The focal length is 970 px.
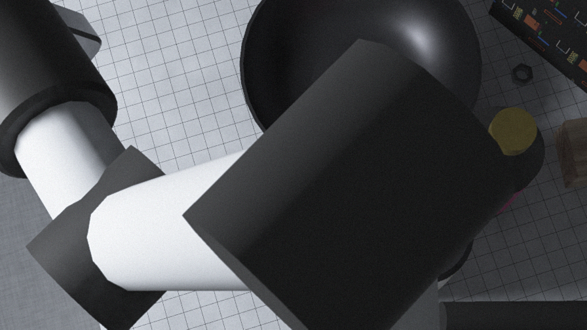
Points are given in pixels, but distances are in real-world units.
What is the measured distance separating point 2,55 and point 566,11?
0.445 m

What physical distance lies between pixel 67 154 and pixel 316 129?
0.235 m

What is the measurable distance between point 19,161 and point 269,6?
1.192 feet

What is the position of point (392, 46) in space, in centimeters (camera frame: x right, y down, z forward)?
(8.4, -10.1, 82.6)

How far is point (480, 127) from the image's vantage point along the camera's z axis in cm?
23.9

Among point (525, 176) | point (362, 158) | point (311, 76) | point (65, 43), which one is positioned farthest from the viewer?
point (311, 76)

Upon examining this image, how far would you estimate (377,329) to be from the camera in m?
0.243

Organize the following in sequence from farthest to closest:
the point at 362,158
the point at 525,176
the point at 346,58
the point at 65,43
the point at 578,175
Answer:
1. the point at 578,175
2. the point at 525,176
3. the point at 65,43
4. the point at 346,58
5. the point at 362,158

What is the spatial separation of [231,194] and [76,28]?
33.9 cm

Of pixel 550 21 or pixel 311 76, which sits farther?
pixel 311 76

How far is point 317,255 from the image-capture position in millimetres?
228

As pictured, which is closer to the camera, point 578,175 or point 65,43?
point 65,43

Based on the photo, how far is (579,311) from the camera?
0.644 meters

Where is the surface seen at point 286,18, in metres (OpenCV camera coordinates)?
(-0.006, -0.122, 0.812)

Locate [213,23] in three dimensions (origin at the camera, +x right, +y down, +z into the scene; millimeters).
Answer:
(-69, -122, 839)

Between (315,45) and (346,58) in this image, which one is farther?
(315,45)

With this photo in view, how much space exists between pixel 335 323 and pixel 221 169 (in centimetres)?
8.1

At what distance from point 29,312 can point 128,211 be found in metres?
1.349

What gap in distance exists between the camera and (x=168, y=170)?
2.645 feet

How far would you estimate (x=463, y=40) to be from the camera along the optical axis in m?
0.788

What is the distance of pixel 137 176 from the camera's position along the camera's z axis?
1.405 feet

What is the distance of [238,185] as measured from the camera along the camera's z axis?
0.241m

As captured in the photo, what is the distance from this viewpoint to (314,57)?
824 mm
